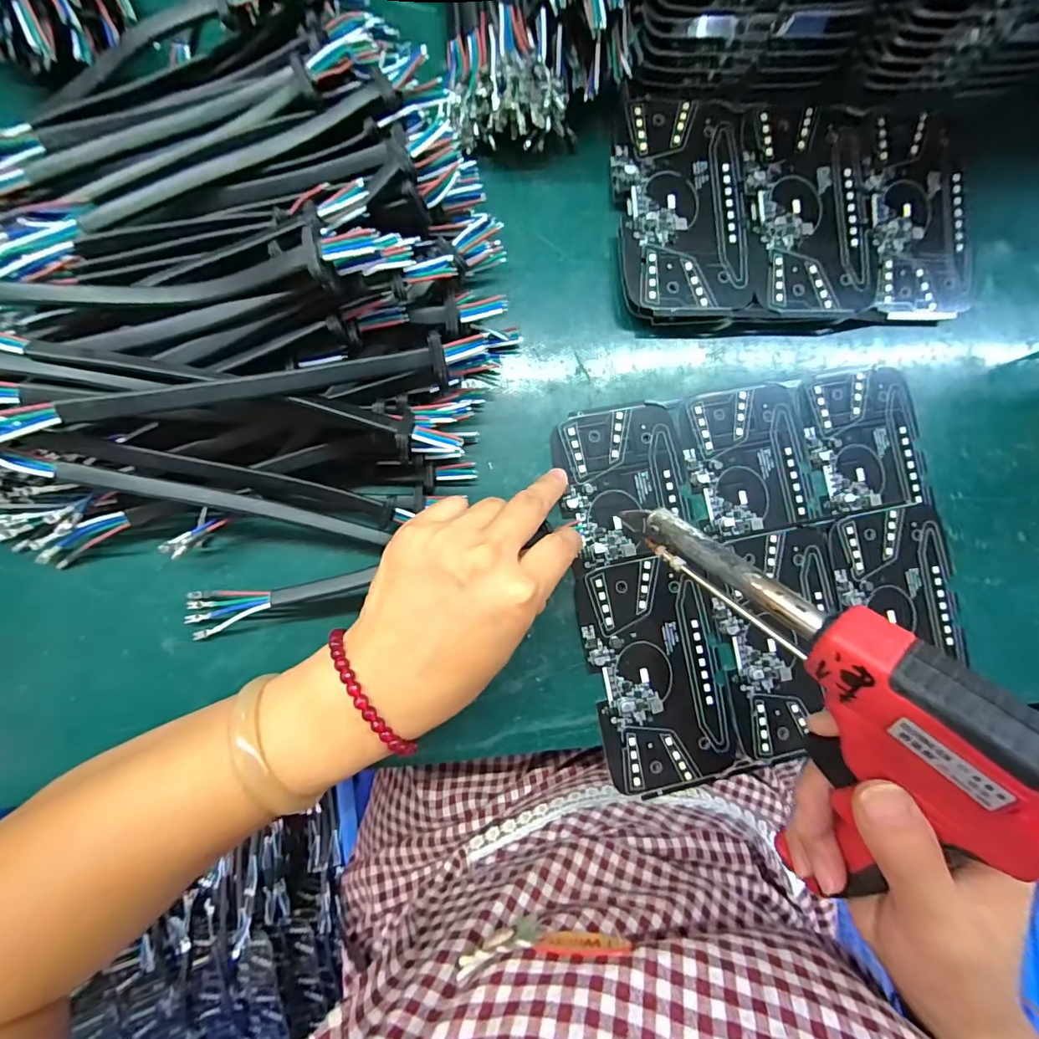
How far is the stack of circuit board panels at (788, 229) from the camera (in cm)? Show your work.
Endpoints: (615, 204), (966, 204)
True span: about 21.5 cm
Span in pixels = 966 - 615 = 351 px
Focal length: about 480 px
Depth = focal length * true span / span in pixels = 480 * 21.5 / 351 = 29.4 cm
